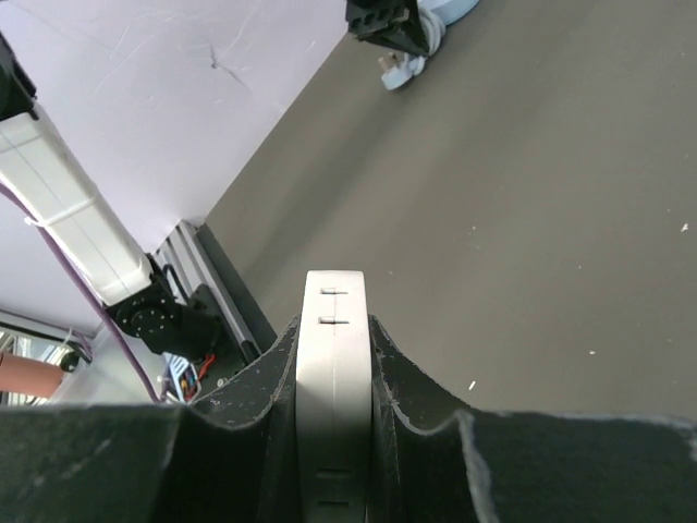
From where the camera stands, is the spot at (305, 228) or the spot at (329, 281) closer?
the spot at (329, 281)
Is the spot at (96, 339) farther from the camera than the spot at (281, 353), or is it the other way around?
the spot at (96, 339)
The spot at (292, 98) vs the spot at (94, 89): how much deeper into the scene is the first, in cm?
15.2cm
Estimate the distance that separates the spot at (96, 339) and the spot at (281, 353). I need it in cm.
85.9cm
Find the depth of the spot at (39, 286). I need it in cm.
72.9cm
